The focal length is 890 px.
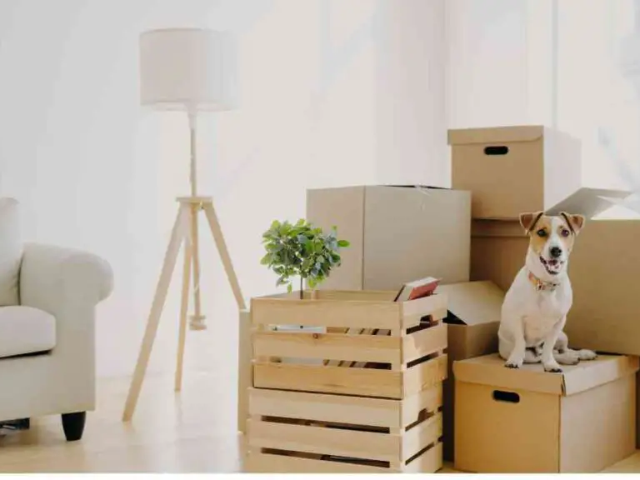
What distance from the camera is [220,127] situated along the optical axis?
418 centimetres

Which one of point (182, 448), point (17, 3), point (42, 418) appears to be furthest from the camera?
point (17, 3)

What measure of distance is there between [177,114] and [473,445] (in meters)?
2.32

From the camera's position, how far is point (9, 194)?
12.0 feet

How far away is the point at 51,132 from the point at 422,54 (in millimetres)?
2187

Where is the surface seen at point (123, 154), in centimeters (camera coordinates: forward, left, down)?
(394, 86, -37)

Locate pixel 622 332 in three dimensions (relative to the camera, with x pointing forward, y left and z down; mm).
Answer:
(2474, -849, 259)

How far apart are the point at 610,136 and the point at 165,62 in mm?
2156

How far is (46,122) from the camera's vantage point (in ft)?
12.3

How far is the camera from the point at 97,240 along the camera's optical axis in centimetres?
388

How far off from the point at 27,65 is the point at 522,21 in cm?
250

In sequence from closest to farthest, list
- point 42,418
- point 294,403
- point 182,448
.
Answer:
1. point 294,403
2. point 182,448
3. point 42,418

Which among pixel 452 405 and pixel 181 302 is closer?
pixel 452 405

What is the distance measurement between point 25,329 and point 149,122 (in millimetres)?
1594

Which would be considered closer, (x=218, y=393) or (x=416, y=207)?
(x=416, y=207)

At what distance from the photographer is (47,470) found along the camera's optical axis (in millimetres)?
2442

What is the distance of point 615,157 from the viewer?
4.15m

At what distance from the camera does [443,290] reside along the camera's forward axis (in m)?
2.54

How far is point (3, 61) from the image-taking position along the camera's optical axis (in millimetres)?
3635

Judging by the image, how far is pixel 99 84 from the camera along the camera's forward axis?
3874 millimetres

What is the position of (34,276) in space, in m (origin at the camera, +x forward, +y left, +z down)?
(2.87, 0.90, 0.11)

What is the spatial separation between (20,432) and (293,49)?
234cm

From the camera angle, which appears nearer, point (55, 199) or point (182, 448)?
point (182, 448)
